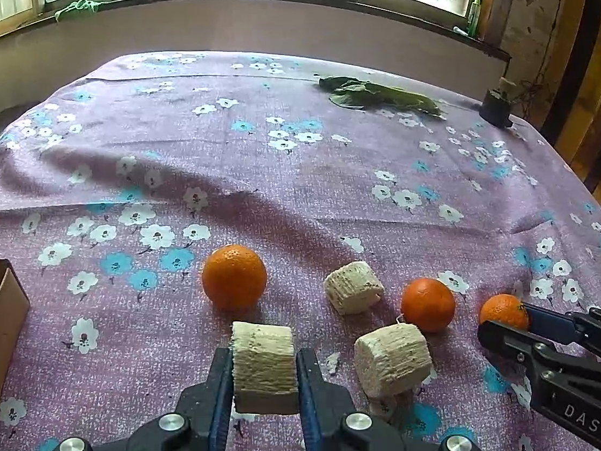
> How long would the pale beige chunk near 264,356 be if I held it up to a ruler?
1.2 in
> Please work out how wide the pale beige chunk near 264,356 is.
0.8 in
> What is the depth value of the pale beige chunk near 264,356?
4.2 in
